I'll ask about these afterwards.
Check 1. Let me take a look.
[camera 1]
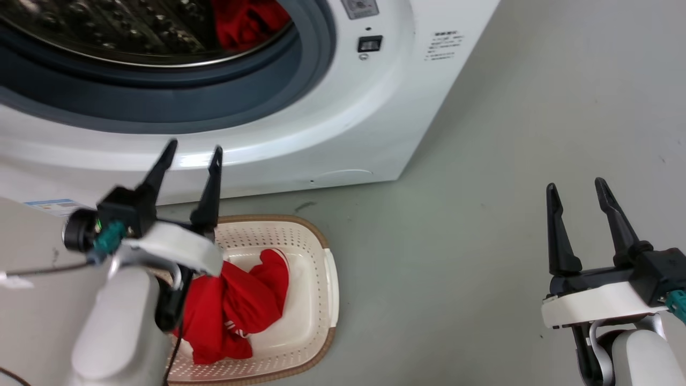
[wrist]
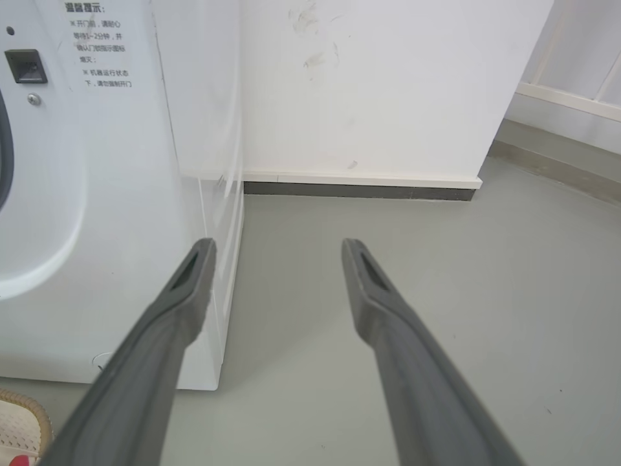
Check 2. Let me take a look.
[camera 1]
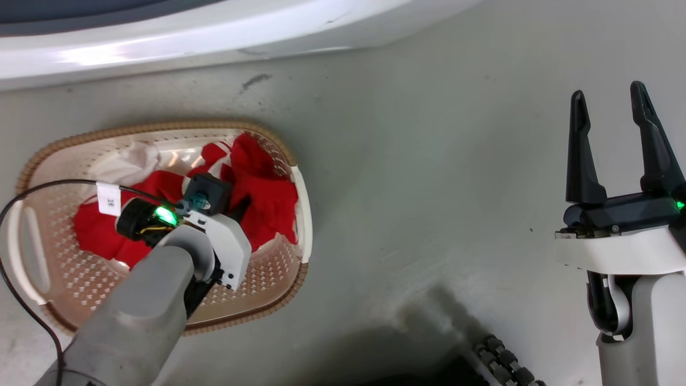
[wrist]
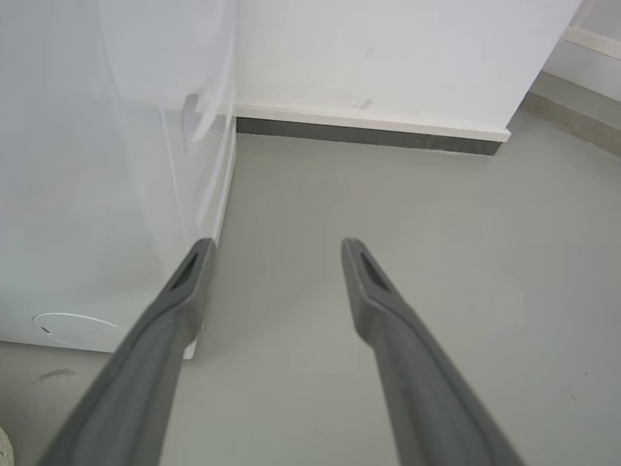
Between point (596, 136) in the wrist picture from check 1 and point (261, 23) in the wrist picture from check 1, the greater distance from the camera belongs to point (596, 136) in the wrist picture from check 1.
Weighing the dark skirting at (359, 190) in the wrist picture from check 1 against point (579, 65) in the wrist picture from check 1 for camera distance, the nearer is the dark skirting at (359, 190) in the wrist picture from check 1.
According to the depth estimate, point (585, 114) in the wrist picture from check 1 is 1.24 m from the camera.
